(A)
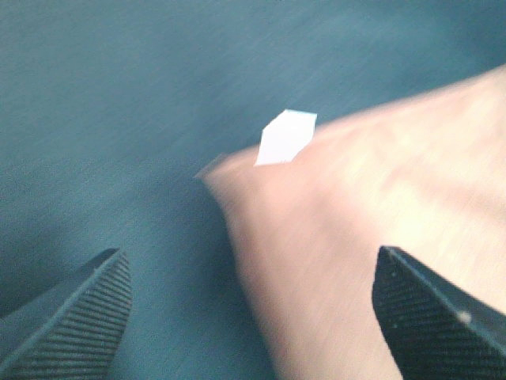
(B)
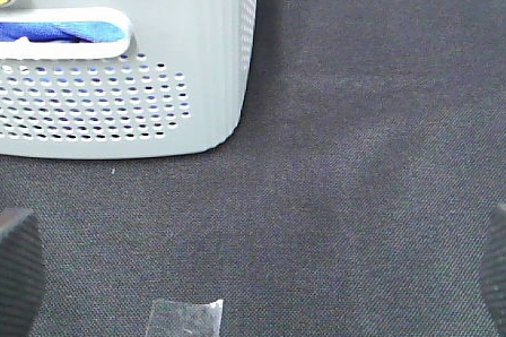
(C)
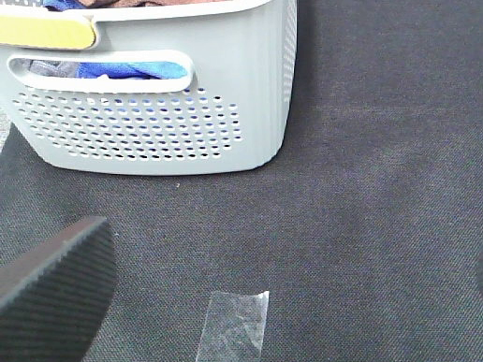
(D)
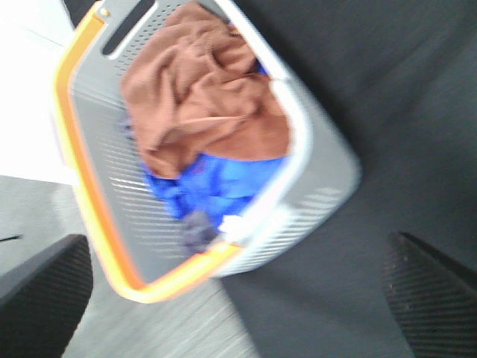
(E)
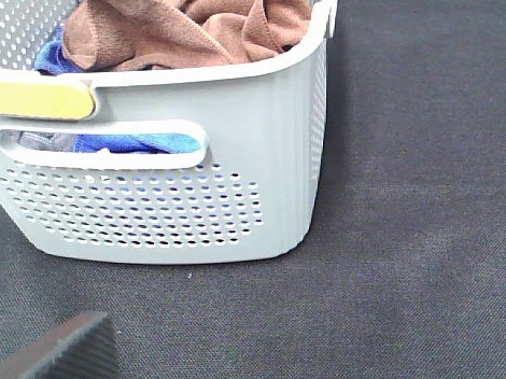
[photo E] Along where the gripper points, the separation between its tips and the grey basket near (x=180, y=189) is 22.6 cm.
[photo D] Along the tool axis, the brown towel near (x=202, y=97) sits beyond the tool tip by 40.0 cm.
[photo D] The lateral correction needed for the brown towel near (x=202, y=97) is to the left.
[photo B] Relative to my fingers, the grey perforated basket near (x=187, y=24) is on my left.
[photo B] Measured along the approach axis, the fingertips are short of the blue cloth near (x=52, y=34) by 25.1 cm.
